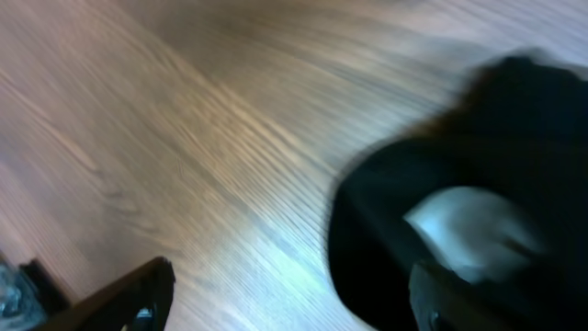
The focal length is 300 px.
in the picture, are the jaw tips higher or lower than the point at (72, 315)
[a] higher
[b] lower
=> a
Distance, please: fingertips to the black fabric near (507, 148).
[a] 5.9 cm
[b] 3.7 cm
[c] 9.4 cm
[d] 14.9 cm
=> d
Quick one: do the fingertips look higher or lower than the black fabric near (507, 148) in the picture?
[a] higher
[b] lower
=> b
